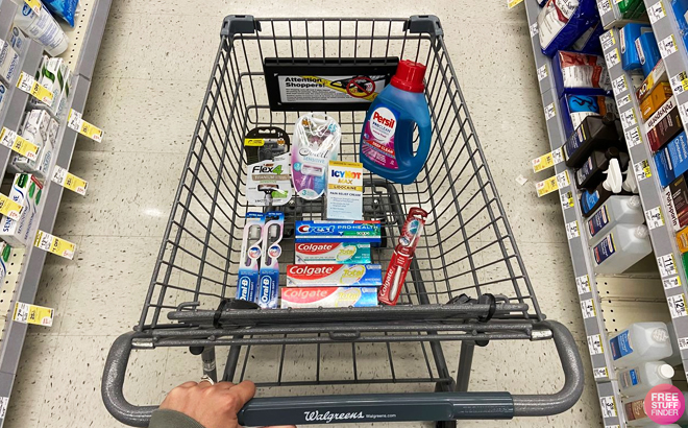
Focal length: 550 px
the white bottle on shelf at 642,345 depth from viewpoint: 1.25 m.
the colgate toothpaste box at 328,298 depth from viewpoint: 0.93 m.
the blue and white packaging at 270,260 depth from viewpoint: 0.99 m.
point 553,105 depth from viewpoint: 1.72 m.
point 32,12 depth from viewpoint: 1.55 m.
